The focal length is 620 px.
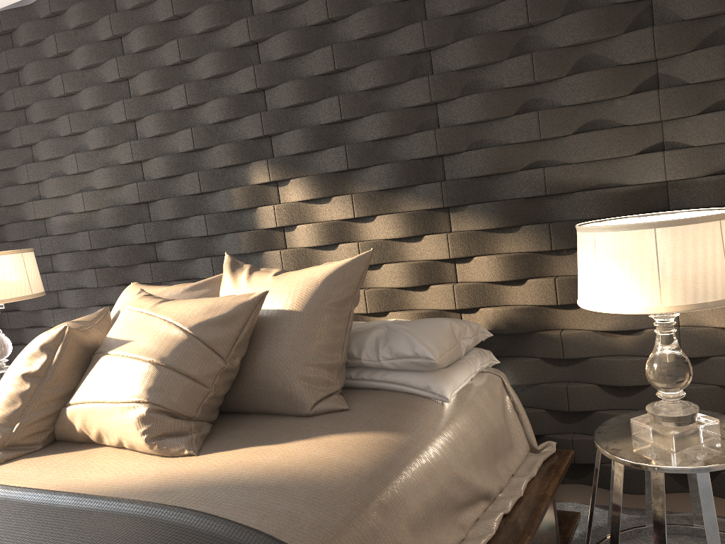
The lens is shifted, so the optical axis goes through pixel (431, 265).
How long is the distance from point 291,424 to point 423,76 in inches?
54.1

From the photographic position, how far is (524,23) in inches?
85.4

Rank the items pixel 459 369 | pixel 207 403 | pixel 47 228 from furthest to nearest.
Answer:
pixel 47 228
pixel 459 369
pixel 207 403

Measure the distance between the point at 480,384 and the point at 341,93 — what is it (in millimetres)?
1299

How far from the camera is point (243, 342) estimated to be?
6.20ft

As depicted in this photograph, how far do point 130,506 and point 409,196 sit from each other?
4.91 feet

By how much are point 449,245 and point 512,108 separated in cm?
56

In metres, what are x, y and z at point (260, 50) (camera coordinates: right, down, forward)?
(-0.74, -0.93, 2.69)

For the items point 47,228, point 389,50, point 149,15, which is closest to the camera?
point 389,50

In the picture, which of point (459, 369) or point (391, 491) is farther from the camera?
point (459, 369)

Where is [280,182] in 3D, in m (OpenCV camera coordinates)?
(-0.66, -0.37, 2.73)

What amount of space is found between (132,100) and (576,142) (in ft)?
6.98

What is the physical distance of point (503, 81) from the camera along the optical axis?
225cm

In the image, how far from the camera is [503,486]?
1956mm

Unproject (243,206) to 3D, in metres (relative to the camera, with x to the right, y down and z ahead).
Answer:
(-0.84, -0.26, 2.78)

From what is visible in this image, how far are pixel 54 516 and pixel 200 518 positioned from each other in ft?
1.19

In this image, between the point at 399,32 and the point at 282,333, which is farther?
the point at 399,32

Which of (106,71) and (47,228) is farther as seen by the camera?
(47,228)

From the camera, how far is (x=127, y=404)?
170cm

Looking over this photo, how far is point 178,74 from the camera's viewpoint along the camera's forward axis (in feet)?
9.43

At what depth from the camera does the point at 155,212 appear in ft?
10.0

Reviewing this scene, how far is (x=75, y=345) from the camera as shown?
1863 millimetres

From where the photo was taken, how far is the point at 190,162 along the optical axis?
2.91 meters
